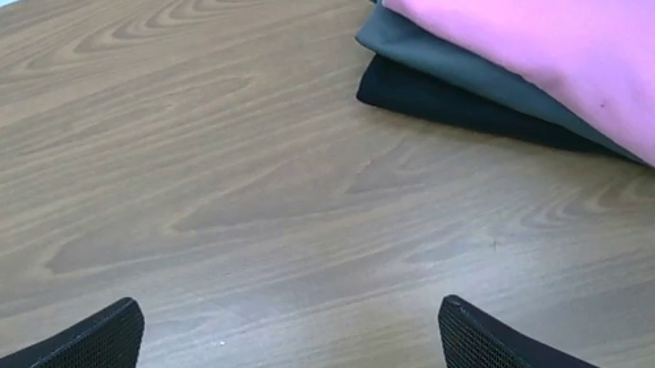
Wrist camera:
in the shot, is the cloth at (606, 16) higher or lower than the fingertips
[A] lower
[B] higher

[B] higher

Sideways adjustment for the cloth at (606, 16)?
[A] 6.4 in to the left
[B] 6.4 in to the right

[B] 6.4 in to the right

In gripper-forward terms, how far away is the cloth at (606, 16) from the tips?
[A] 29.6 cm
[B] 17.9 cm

[B] 17.9 cm

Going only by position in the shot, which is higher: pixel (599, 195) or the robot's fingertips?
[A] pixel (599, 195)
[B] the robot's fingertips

[A] pixel (599, 195)

